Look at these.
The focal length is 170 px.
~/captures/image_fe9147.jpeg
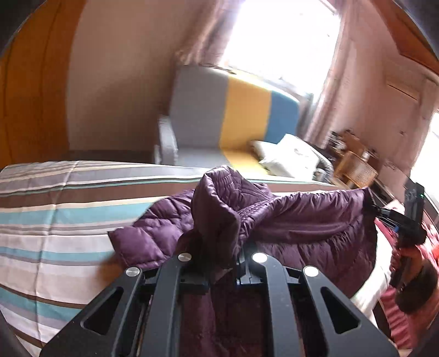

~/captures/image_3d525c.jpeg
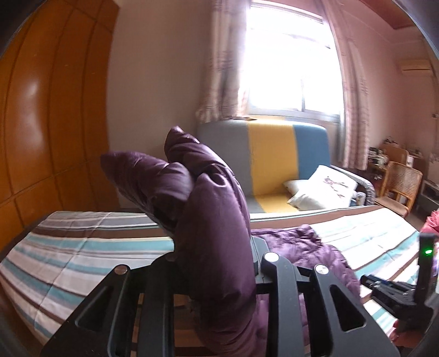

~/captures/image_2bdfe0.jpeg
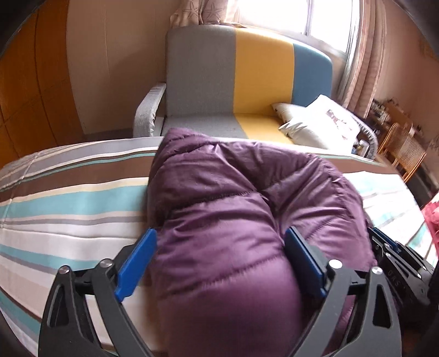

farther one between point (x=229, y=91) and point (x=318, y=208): Point (x=229, y=91).
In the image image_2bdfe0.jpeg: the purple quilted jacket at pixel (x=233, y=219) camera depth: 110 millimetres.
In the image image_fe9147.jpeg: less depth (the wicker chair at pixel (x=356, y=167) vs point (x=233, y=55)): Point (x=233, y=55).
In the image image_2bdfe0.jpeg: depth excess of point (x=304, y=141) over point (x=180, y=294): 516 millimetres.
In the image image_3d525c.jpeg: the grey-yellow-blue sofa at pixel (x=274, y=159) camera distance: 1180 millimetres.
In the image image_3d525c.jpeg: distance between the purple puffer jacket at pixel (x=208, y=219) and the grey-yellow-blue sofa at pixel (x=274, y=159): 1197 millimetres.
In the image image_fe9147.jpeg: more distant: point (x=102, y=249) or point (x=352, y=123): Point (x=352, y=123).
